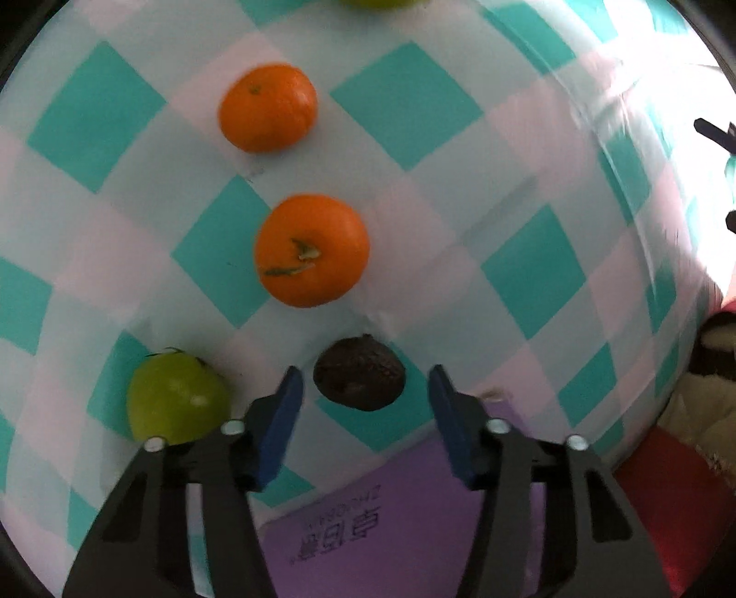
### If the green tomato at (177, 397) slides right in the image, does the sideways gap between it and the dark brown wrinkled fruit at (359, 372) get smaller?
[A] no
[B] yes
B

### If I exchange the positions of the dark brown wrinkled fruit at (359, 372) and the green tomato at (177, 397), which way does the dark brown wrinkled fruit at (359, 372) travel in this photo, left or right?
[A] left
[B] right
A

